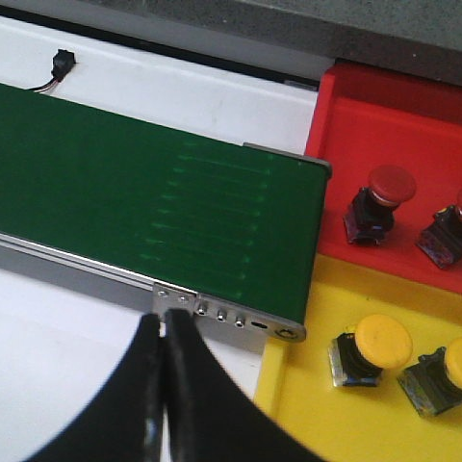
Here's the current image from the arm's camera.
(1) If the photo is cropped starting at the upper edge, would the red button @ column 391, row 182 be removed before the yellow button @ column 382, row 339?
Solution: yes
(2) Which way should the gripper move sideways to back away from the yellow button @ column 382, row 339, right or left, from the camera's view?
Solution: left
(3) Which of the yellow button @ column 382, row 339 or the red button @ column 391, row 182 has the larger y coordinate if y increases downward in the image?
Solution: the yellow button
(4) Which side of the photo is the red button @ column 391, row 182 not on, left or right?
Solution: left
